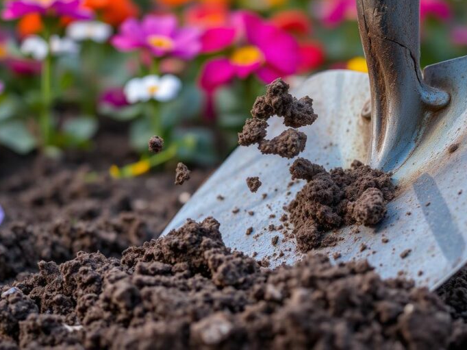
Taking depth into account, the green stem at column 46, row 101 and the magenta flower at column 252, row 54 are 5.9 inches apart.
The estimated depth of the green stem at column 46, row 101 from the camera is 32.0 inches.
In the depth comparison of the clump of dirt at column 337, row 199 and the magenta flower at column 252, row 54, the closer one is the clump of dirt.
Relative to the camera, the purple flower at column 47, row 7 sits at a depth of 29.4 inches.
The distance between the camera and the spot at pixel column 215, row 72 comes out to 32.9 inches.
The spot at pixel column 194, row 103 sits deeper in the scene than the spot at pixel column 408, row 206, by 13.6 inches.
